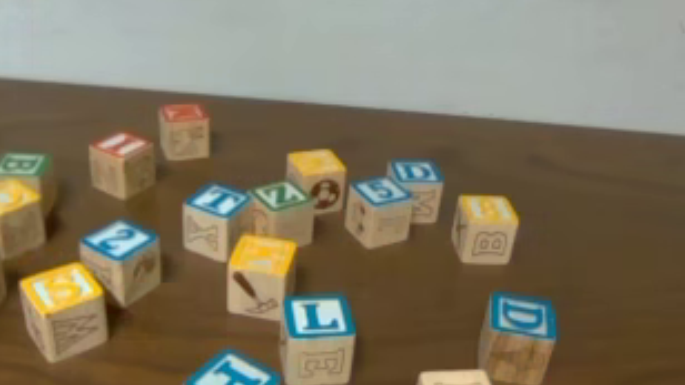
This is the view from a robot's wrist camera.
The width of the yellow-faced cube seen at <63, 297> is 3.6cm.
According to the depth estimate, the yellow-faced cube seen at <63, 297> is 33.0cm from the camera.
